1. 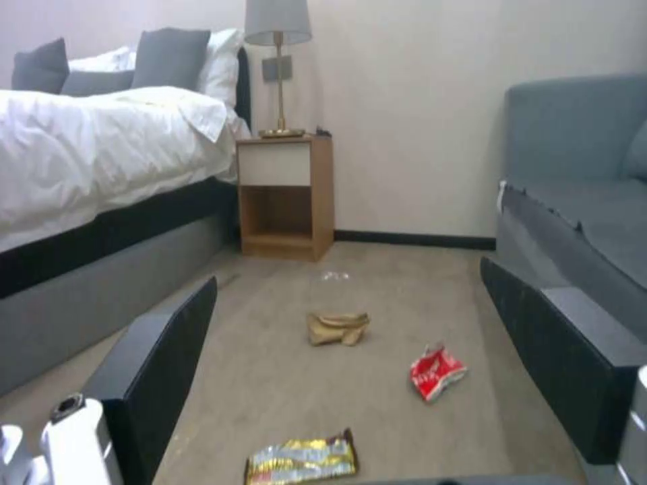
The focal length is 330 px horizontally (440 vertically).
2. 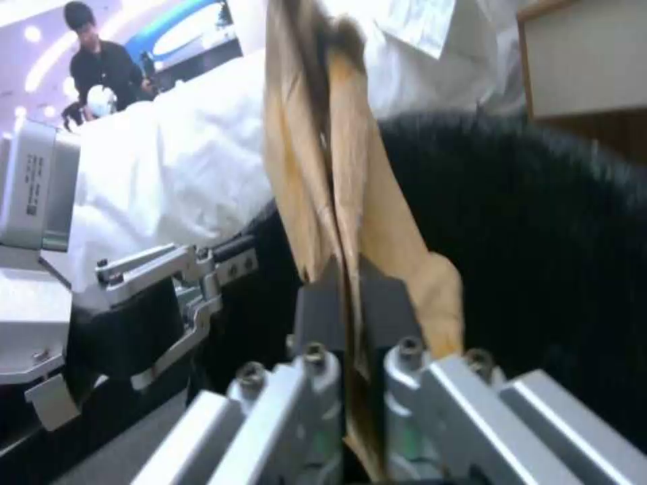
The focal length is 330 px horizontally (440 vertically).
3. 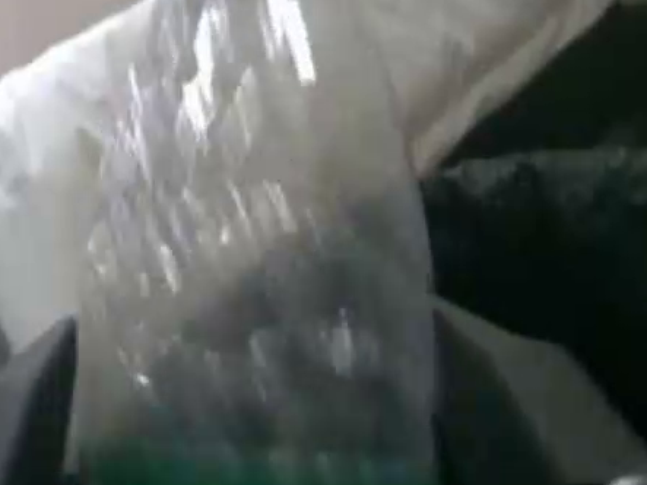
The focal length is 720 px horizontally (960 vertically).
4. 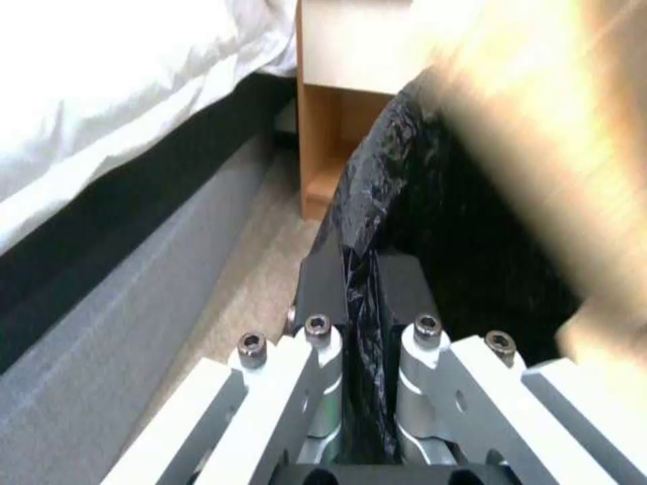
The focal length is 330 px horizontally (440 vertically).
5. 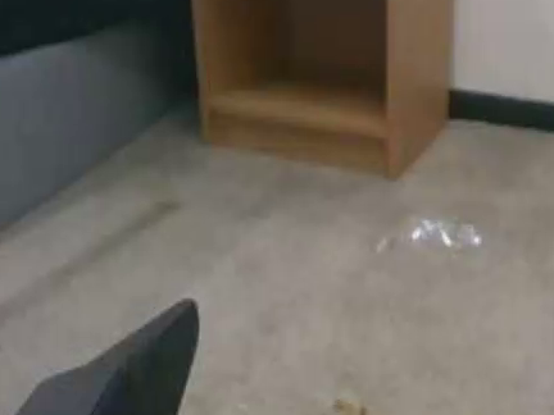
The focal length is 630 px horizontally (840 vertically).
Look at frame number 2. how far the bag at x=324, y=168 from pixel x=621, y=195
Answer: 13.9 centimeters.
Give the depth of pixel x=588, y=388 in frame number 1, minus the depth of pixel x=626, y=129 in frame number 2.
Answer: -72.4 centimeters.
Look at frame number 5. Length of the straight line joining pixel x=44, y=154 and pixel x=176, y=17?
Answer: 45.2 centimeters.
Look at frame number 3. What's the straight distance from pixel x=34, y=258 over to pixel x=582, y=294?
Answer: 42.0 centimeters.
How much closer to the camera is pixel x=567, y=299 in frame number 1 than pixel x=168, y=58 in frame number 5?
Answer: 133.2 centimeters.
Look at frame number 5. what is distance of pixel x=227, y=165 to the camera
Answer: 117.8 centimeters.
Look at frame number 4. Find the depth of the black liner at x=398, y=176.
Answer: 13.2 centimeters.
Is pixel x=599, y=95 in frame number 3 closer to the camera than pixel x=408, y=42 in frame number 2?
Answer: No.
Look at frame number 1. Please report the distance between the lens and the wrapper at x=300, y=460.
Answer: 62.1 centimeters.
